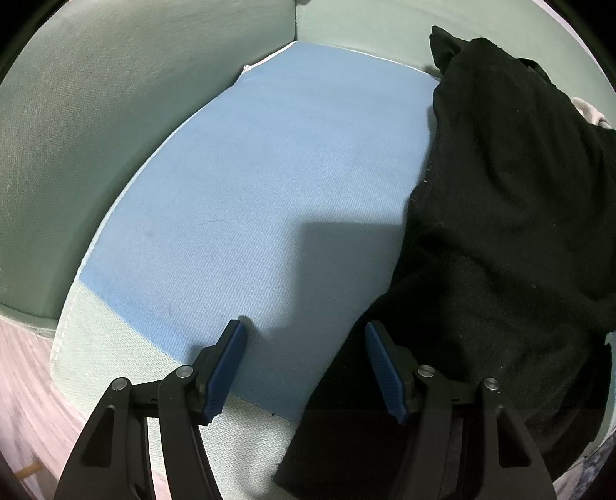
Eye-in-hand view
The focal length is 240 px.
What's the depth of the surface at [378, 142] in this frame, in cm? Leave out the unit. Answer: 17.4
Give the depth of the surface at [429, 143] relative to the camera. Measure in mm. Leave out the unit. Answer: 180
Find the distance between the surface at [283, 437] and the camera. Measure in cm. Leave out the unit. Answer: 10.4
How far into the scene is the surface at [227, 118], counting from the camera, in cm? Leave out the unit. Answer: 17.9
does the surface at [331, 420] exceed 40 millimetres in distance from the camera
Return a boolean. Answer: true
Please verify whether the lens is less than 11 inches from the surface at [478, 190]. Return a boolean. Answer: true
